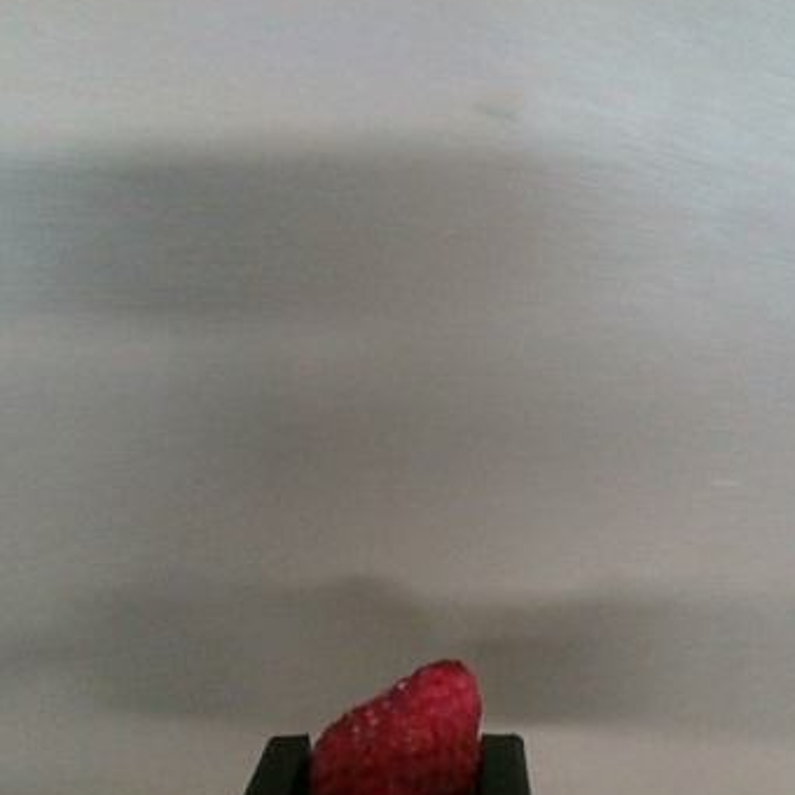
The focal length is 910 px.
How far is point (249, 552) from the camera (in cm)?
19.5
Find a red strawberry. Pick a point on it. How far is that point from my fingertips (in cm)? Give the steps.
Where the fingertips would meet: pixel (395, 784), depth ≈ 16.4 cm
Red strawberry: pixel (393, 772), depth ≈ 14.0 cm
Forward = object depth − fingertip depth = 14.0 − 16.4 = -2.4 cm
Right of the fingertips ≈ 0.1 cm
Down from the fingertips ≈ -1.1 cm
Total distance = √(forward² + right² + down²) = √((-2.4)² + 0.1² + (-1.1)²) = 2.6 cm
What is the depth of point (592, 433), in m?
0.182
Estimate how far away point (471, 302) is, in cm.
17.6
